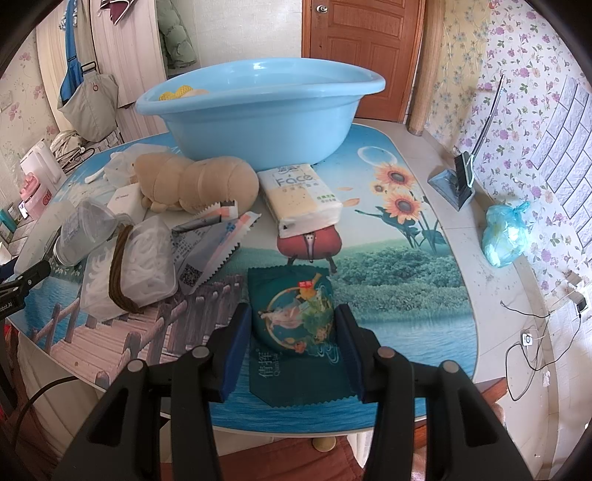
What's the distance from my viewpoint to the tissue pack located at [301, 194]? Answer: 15.3 cm
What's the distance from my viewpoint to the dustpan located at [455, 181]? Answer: 102.0 cm
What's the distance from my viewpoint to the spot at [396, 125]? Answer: 148.6 cm
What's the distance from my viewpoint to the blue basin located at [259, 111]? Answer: 12.5 cm
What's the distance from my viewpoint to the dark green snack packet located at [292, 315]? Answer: 10.4 cm
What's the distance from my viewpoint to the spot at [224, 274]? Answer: 14.1 cm
